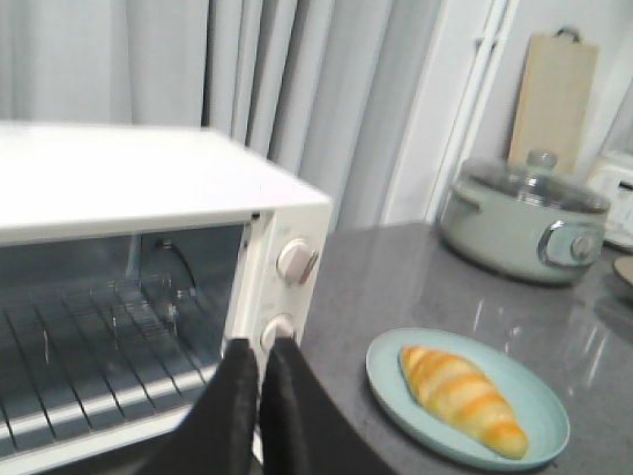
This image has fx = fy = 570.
Set the gripper width for the whole bread at (446, 384): how wide is it? Answer in m. -> 0.06 meters or so.
What's the camera depth reading for the whole bread at (446, 384)? Answer in m. -> I'd estimate 0.56 meters.
